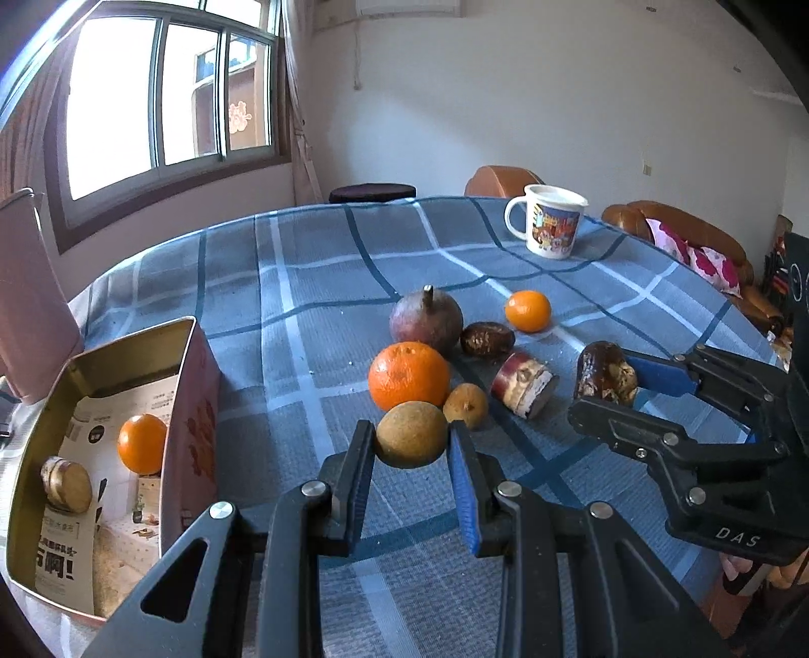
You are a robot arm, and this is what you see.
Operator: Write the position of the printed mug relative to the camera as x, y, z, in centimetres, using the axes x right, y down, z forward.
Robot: (20.1, -18.1, 38.1)
